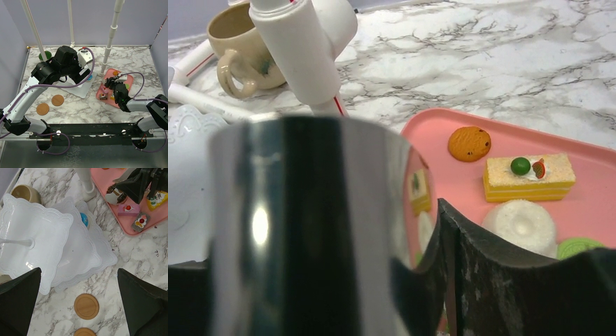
Input: How far is the yellow cake slice at (528, 179) from where the picture was taken? Answer in a sentence.
Output: That's 0.214 m.
Input: Depth reading at the pink tray at (588, 151)? Tell me briefly.
Output: 0.250 m.
Input: Let me know whether the white donut at (518, 223) is farther from the camera than 0.1 m.
Output: yep
Input: What's the camera depth reading for the cookie at (469, 143)? Tell me briefly.
Output: 0.275 m.
Input: Between the spot at (207, 125) and the spot at (484, 220), which is further from where the shot was taken? Tell me briefly.
Output: Looks like the spot at (207, 125).
